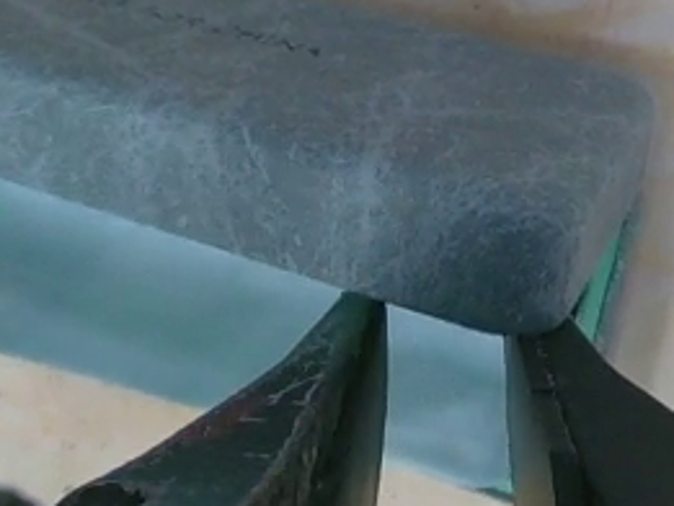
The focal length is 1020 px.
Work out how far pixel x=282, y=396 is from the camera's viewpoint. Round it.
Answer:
4 inches
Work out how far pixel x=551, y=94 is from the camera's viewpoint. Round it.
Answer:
6 inches
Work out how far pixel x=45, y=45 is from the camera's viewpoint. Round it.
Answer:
6 inches
